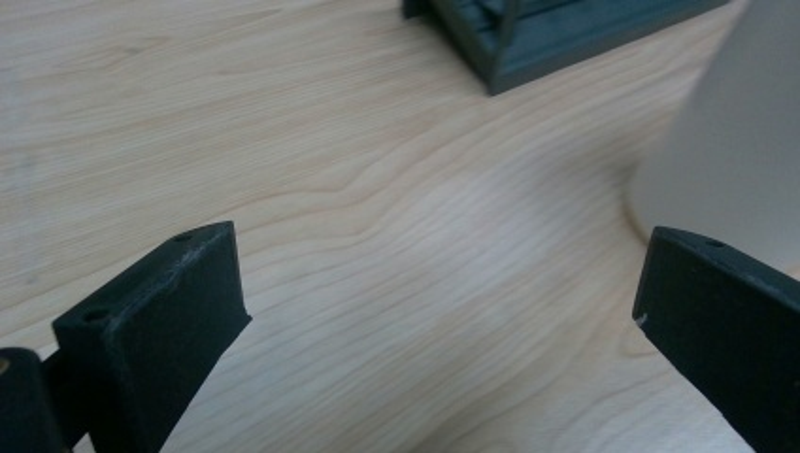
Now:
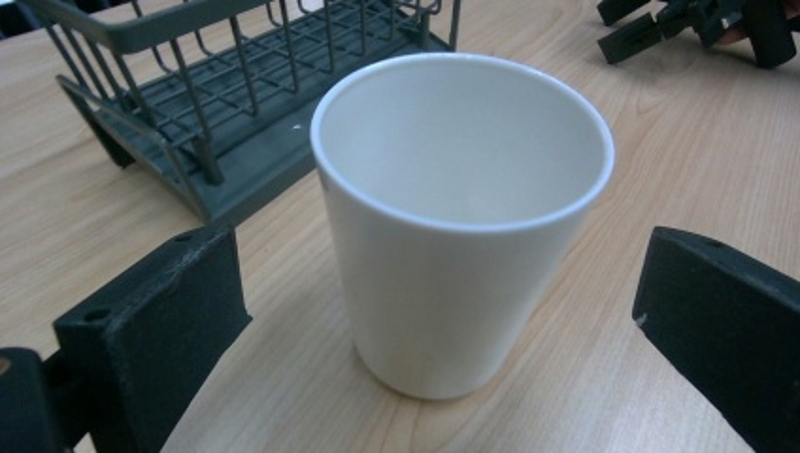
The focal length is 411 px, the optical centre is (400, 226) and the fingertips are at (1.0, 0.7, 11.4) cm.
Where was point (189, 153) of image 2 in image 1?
[490, 11]
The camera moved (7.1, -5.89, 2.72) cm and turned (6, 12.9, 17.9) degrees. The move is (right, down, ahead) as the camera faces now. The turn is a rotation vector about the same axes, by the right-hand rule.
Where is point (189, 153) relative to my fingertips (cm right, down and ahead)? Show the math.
Match in image 1: (490, 11)
Lens distortion: small
Corrected for the turn = (490, 11) rotated by (-6, -12.9, -17.9) degrees = (336, 62)
Parallax in x = 336 - 189 = 147 px
Pixels from centre = 336 - 400 = -64 px
Depth = (focal length * move right - pixels from centre * move ahead) / parallax = (411 * 7.1 - (-64) * 2.72) / 147 = (2918.1 - (-174.08)) / 147 = 3092.18 / 147 = 21.0 cm
Right of the camera = (x - centre x) * depth / focal length = (189 - 400) * 21.0 / 411 = -10.8 cm
Down from the camera = (y - centre y) * depth / focal length = (153 - 226) * 21.0 / 411 = -3.7 cm
Offset = (right, down, depth) - fingertips = (-10.8, -3.7, 21.0) - (1.0, 0.7, 11.4) = (-11.8, -4.4, 9.6) cm
Would closing now pinch that exact spot? no
